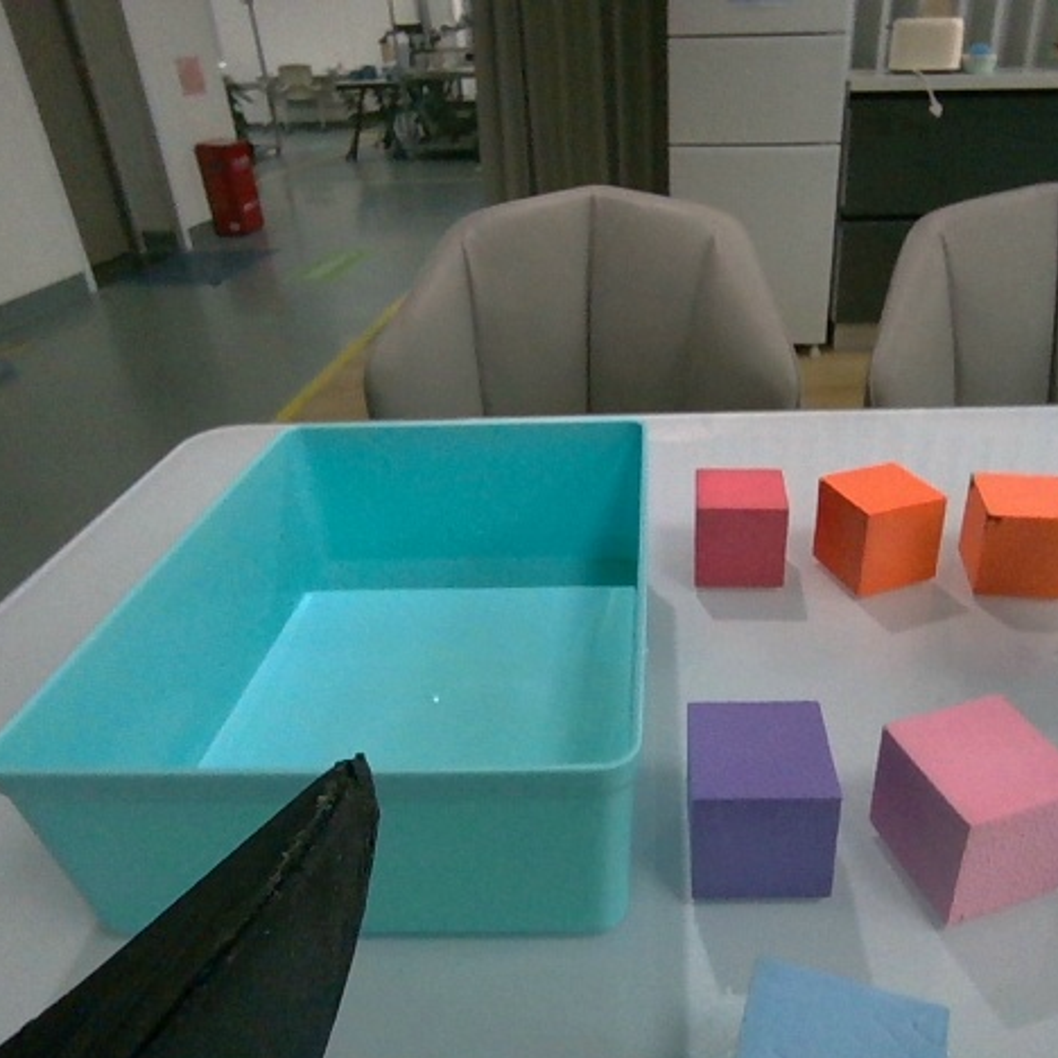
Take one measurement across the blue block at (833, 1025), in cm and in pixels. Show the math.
Physical size ≈ 5.9 cm
Edge pixels: (745, 1021), (946, 1031)
Apparent size = √((946 − 745)² + (1031 − 1021)²) = 201 px
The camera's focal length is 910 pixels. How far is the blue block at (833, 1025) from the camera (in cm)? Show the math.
Depth = focal length × physical size ÷ apparent size = 910 × 5.9 ÷ 201 = 26.7 cm
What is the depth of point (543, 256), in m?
1.047
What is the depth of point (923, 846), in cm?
36.5
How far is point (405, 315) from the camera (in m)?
0.991
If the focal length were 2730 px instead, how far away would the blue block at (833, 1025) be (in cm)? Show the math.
Depth = focal length × physical size ÷ apparent size = 2730 × 5.9 ÷ 201 = 80.1 cm
